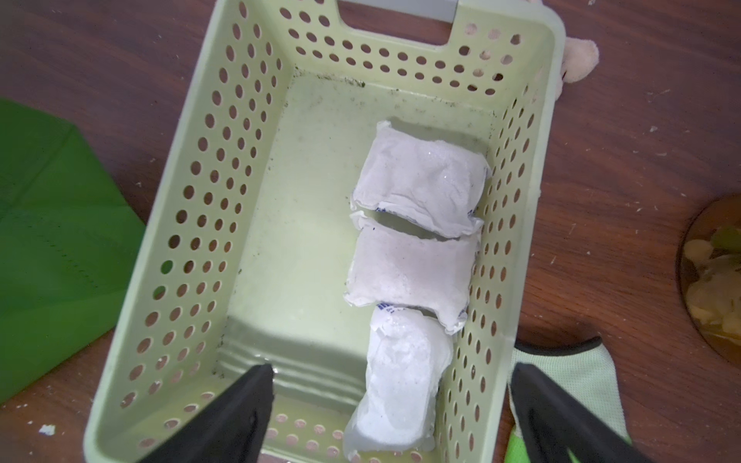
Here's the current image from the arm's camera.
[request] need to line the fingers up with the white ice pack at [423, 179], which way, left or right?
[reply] Right.
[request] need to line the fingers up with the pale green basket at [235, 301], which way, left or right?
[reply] Left.
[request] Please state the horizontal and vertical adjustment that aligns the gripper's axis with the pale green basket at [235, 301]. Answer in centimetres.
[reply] 12.6 centimetres left; 6.2 centimetres down.
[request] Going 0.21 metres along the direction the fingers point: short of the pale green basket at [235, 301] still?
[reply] No.
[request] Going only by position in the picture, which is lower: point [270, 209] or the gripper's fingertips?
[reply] The gripper's fingertips.
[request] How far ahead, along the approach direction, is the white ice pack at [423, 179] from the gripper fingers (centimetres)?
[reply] About 13.1 centimetres.
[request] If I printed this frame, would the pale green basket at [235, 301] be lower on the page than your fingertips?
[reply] No.
